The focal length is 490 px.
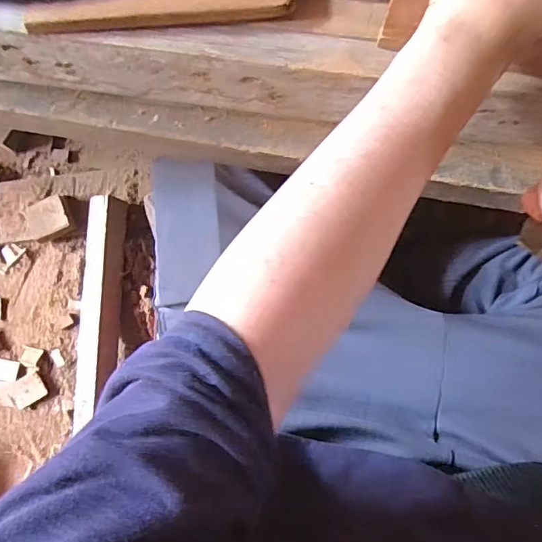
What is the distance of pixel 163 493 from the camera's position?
194mm

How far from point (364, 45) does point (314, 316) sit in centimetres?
23.4

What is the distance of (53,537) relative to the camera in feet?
0.562

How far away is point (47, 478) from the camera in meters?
0.194

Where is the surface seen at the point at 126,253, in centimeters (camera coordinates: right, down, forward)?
(-20.6, -2.4, 69.2)

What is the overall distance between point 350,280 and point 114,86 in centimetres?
26.9

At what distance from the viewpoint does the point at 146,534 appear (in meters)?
0.185

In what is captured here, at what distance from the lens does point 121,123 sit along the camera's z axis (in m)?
0.430

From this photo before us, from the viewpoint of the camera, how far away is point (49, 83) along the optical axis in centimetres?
41.5

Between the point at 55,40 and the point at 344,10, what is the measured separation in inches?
8.96

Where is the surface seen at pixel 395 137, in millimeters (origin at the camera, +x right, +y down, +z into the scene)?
(70, -74, 274)

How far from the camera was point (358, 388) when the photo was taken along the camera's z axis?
0.452 metres

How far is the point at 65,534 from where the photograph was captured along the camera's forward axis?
173mm

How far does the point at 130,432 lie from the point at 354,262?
0.486 feet

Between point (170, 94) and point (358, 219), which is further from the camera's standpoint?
point (170, 94)

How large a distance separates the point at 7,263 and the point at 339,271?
617mm

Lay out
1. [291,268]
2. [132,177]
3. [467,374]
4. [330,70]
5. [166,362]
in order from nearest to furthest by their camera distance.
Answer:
[166,362] < [291,268] < [330,70] < [467,374] < [132,177]

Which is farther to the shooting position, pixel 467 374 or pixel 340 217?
pixel 467 374

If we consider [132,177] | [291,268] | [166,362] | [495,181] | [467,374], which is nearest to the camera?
[166,362]

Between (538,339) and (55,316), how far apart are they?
62.4 cm

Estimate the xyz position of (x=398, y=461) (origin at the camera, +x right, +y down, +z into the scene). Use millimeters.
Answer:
(102, 152, 384)

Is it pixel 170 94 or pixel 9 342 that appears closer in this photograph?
pixel 170 94

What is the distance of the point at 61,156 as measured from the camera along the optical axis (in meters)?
0.722
